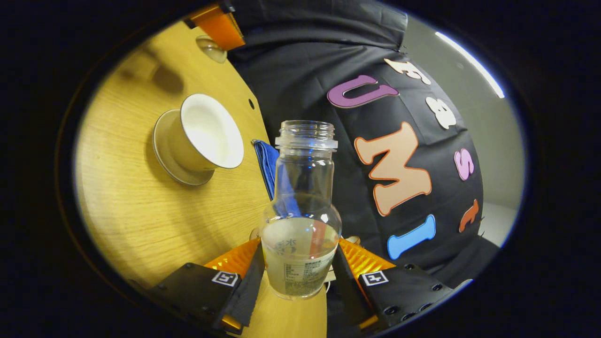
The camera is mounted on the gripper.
[request] Please tell me the depth of the point at (x=325, y=68) as seen from the camera.
[reply] 25.1 inches
[request] How far would I have to move to get from the point at (x=324, y=205) to the point at (x=325, y=68) in a straight line?
[reply] 34.6 inches
[request] how far away is the point at (x=324, y=205) from the camera in this shot
[reply] 3.9 inches
[request] Distance of the point at (x=427, y=146) from the lens?
[reply] 20.0 inches
[request] Where along the depth axis is the point at (x=417, y=100), counting from the camera?
[reply] 21.6 inches
[request] distance from the point at (x=378, y=100) to the point at (x=320, y=119)?
[reply] 12.2 inches
[request] Distance of the point at (x=320, y=119) from the lens?
[reply] 24.2 inches
